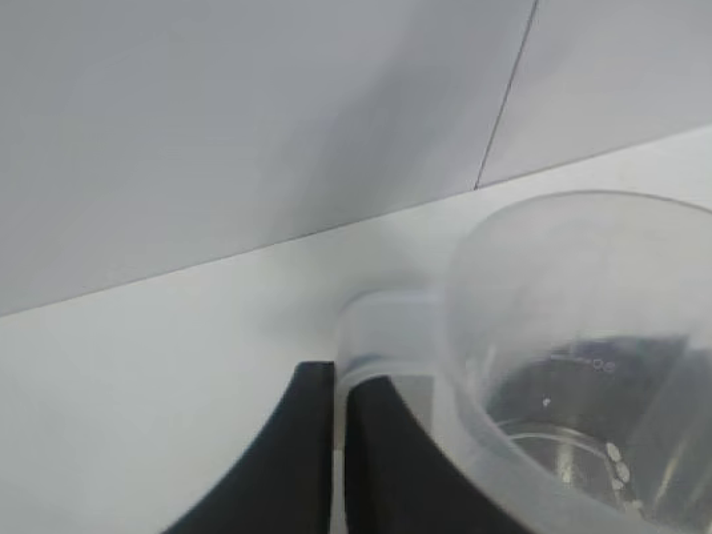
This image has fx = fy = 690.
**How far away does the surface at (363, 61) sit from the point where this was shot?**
420 mm

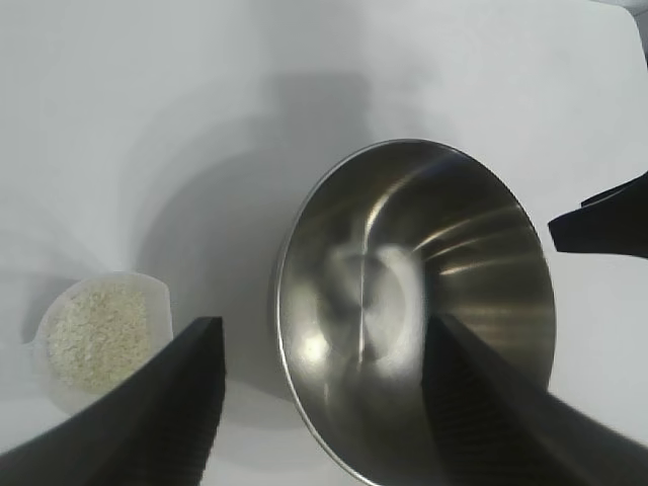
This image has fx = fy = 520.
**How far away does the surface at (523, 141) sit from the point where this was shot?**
508 mm

